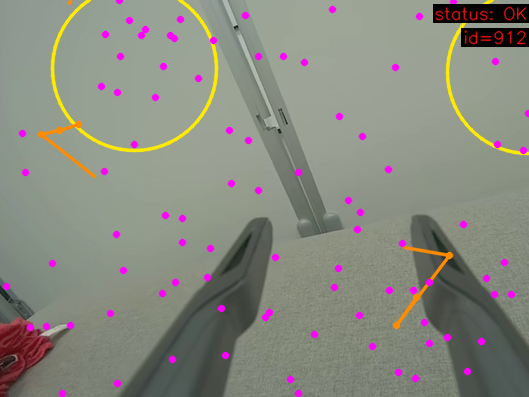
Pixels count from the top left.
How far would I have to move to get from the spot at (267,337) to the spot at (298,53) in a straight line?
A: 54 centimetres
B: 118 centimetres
A: 54 centimetres
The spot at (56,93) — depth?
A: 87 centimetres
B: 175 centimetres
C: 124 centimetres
A: 87 centimetres
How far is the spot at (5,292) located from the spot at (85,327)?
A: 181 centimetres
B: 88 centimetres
B: 88 centimetres
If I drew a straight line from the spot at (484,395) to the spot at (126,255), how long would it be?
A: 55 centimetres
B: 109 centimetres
B: 109 centimetres
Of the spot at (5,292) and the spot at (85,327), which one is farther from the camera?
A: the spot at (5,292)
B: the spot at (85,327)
A: the spot at (5,292)
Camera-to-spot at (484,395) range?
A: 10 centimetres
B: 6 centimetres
B: 6 centimetres
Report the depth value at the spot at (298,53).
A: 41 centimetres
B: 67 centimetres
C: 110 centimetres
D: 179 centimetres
B: 67 centimetres
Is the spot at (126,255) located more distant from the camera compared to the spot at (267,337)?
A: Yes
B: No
A: Yes
